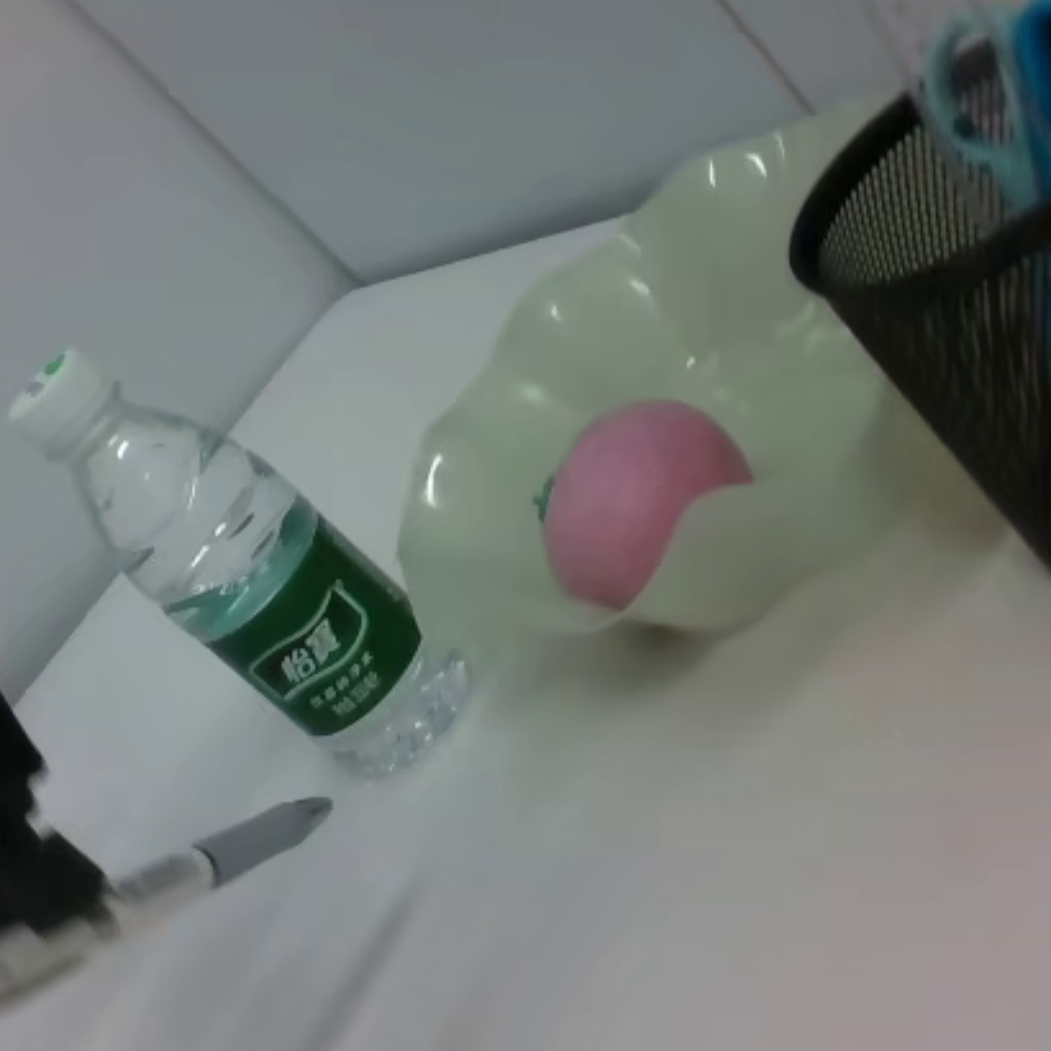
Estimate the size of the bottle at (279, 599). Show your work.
Real size ≈ 18.0 cm
Edge pixels: (42, 373), (432, 744)
Apparent size = √((432 - 42)² + (744 - 373)²) = 538 px
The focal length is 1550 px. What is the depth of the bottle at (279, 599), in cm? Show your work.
Distance = focal length × real size / apparent size = 1550 × 18.0 / 538 = 51.9 cm
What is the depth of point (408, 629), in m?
0.521
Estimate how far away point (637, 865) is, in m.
0.411
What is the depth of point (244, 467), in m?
0.502
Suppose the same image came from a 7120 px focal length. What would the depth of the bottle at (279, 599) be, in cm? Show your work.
Distance = focal length × real size / apparent size = 7120 × 18.0 / 538 = 238.2 cm
